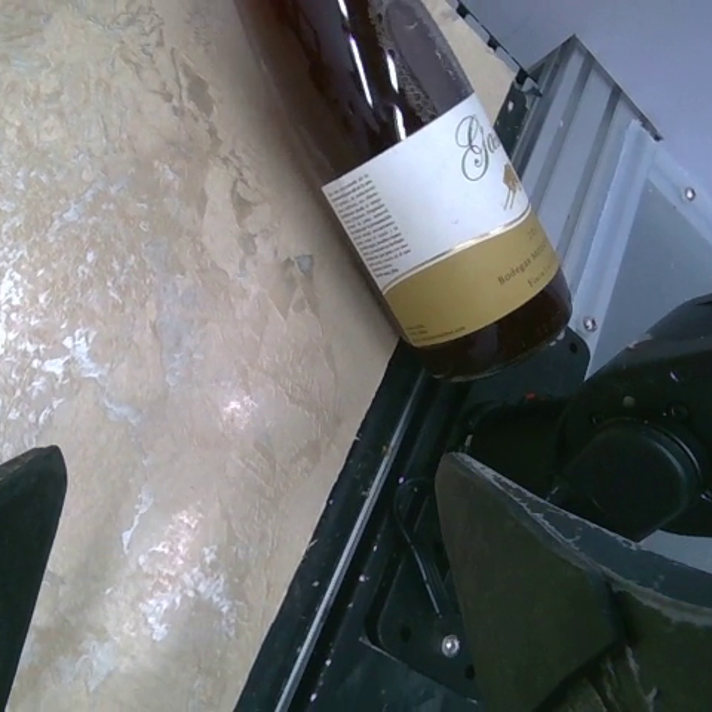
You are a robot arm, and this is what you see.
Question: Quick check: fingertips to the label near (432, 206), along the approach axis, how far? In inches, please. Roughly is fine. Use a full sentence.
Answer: In the pointing direction, the distance still to close between the jaws and the label near (432, 206) is 5 in.

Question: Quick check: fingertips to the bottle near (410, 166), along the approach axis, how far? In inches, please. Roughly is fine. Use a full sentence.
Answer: In the pointing direction, the distance still to close between the jaws and the bottle near (410, 166) is 5 in.

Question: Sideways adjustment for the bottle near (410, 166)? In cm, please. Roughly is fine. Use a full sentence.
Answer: The side-to-side move that centers the gripper on the bottle near (410, 166) is 6 cm right.

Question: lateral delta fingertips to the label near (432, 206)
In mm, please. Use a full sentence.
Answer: The lateral move that lines the hand up with the label near (432, 206) is 66 mm right.

